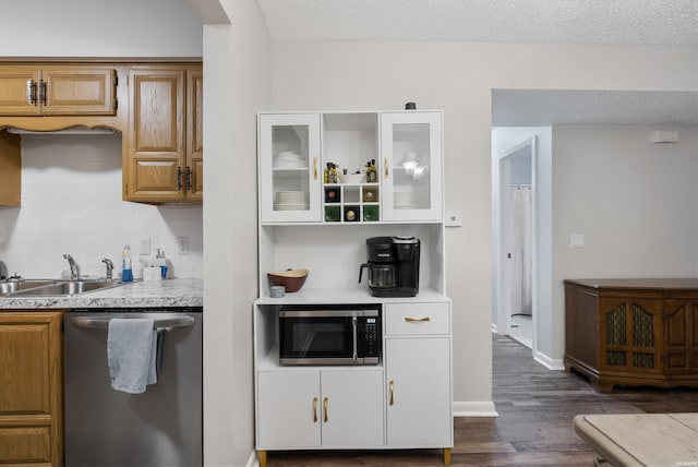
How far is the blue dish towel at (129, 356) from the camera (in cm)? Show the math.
Opposite edges: (131, 318), (131, 394)
Physical size ≈ 34.3 cm
Apparent size = 394 - 318 = 76 px
Focal length ≈ 380 px
Depth = focal length × physical size / apparent size = 380 × 34.3 / 76 = 171.5 cm
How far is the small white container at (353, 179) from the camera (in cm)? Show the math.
Opposite edges: (341, 178), (364, 178)
Physical size ≈ 14.0 cm
Apparent size = 364 - 341 = 23 px
Depth = focal length × physical size / apparent size = 380 × 14.0 / 23 = 231.3 cm
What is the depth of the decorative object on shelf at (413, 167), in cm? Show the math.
Opposite edges: (407, 154), (427, 174)
Physical size ≈ 17.2 cm
Apparent size = √((427 - 407)² + (174 - 154)²) = 28 px
Depth = focal length × physical size / apparent size = 380 × 17.2 / 28 = 233.4 cm
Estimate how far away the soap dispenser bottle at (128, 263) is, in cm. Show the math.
Opposite edges: (127, 245), (127, 282)
Physical size ≈ 24.0 cm
Apparent size = 282 - 245 = 37 px
Depth = focal length × physical size / apparent size = 380 × 24.0 / 37 = 246.5 cm
